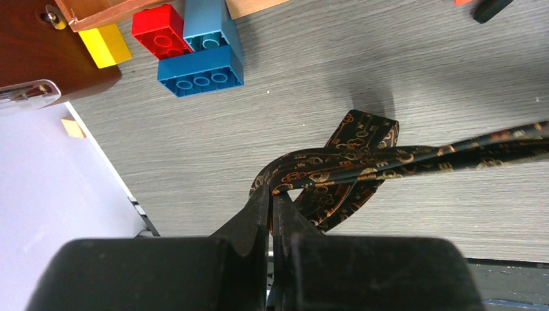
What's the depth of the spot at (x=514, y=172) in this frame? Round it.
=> 23 cm
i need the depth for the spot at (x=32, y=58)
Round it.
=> 24 cm
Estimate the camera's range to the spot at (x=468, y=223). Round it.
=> 27 cm
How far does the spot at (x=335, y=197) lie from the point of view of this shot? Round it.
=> 17 cm
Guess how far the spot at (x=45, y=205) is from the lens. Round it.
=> 39 cm
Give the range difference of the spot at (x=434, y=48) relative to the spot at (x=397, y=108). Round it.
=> -3 cm
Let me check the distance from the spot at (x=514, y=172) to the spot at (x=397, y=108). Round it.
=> 11 cm
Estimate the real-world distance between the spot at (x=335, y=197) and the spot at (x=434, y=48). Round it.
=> 13 cm
